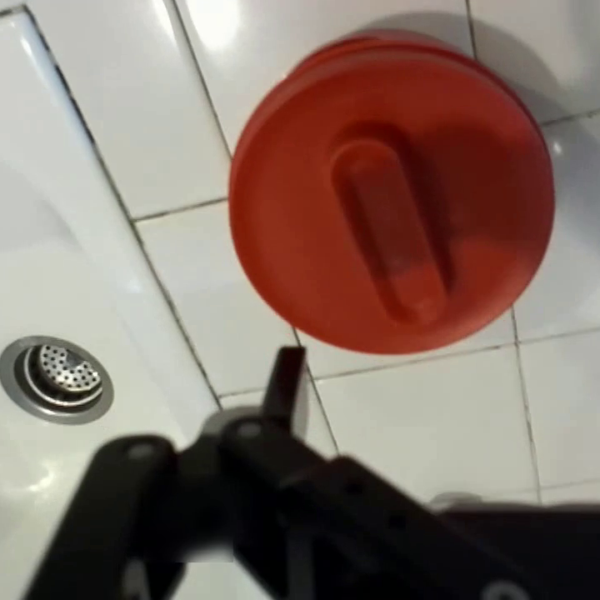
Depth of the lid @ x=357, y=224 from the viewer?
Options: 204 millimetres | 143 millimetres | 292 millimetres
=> 204 millimetres
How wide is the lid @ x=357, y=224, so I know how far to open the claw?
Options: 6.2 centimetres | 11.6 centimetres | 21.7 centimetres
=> 11.6 centimetres
